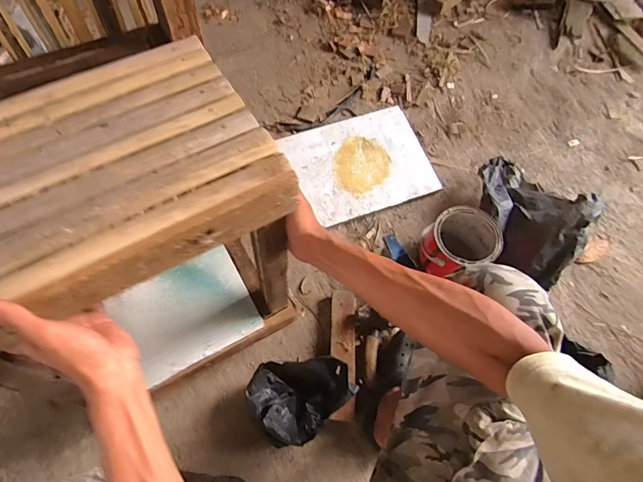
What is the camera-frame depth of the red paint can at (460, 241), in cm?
90.9
